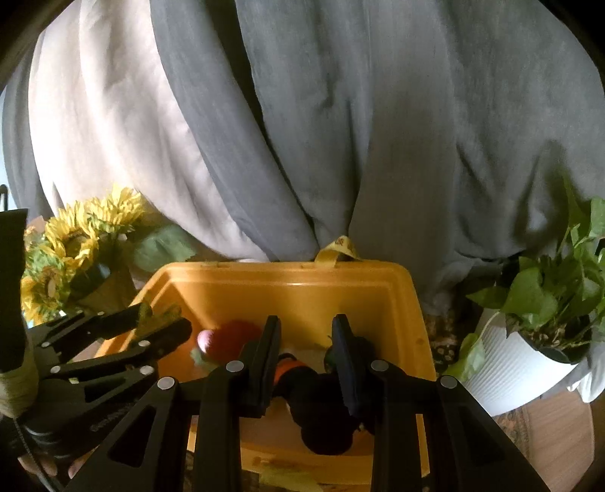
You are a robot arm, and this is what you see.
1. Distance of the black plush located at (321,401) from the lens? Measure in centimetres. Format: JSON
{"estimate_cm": 15.3}
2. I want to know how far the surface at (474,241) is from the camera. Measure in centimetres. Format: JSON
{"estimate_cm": 28.2}
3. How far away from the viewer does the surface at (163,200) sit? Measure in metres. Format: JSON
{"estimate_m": 0.279}
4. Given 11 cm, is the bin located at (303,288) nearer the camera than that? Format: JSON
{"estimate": false}
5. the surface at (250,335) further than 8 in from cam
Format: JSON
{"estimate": true}
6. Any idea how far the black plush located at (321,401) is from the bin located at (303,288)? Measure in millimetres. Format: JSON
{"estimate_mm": 117}
